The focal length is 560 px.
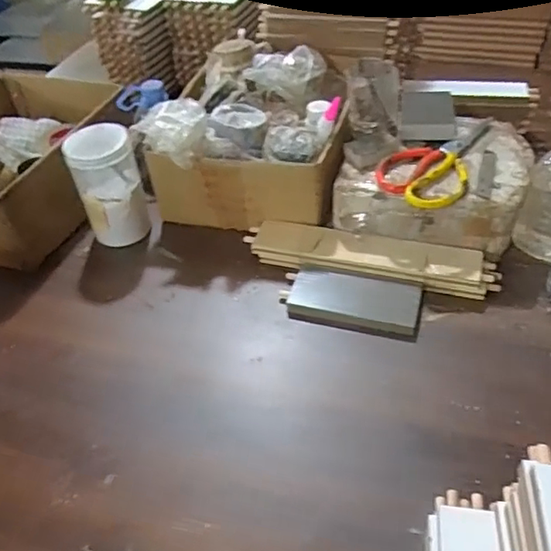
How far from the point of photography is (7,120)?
0.93m

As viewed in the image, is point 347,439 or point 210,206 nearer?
point 347,439

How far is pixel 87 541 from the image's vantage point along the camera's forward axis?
505 millimetres

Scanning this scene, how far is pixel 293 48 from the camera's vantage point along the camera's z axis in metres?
0.85

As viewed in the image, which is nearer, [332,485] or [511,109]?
[332,485]

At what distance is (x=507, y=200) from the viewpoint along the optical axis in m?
0.65

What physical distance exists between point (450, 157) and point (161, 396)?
453mm

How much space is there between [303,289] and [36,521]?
0.37 metres

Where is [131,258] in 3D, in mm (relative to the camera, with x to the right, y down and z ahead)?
(-196, -23, 762)

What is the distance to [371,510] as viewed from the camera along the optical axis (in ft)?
1.69

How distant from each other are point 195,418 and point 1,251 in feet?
1.21

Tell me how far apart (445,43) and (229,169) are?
1.29 m

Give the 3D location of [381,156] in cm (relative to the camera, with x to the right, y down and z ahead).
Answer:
(13.3, -14.9, 70.1)

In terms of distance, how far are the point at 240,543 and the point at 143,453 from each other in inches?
5.17

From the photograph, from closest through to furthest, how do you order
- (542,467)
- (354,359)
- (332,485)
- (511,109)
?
1. (542,467)
2. (332,485)
3. (354,359)
4. (511,109)

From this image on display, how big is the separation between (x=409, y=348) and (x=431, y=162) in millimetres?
238

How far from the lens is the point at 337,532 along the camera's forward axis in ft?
1.66

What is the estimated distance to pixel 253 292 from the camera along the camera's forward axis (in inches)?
27.59

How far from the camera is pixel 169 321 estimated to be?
2.201ft

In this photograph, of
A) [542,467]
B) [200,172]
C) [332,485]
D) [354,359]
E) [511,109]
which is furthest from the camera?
[511,109]

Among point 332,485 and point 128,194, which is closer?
point 332,485

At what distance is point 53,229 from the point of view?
2.512ft

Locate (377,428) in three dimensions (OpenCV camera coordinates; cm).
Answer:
(10.5, 15.8, 57.5)
